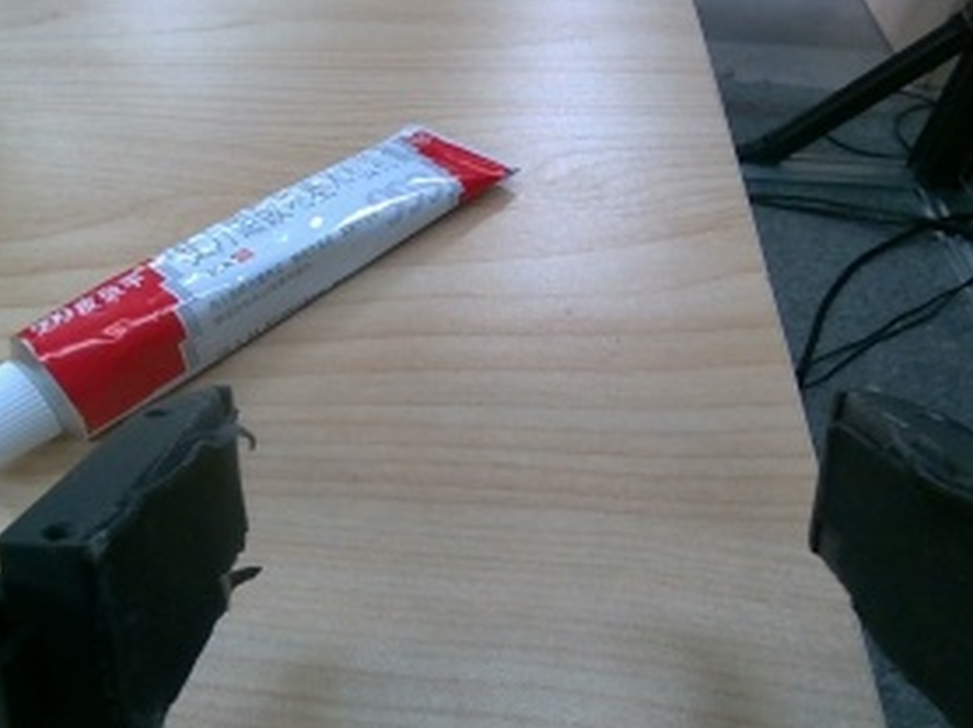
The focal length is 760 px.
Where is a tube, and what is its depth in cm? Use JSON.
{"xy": [236, 281], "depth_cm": 14.6}
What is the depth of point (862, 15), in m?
1.685
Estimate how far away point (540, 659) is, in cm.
11.4
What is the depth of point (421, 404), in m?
0.146
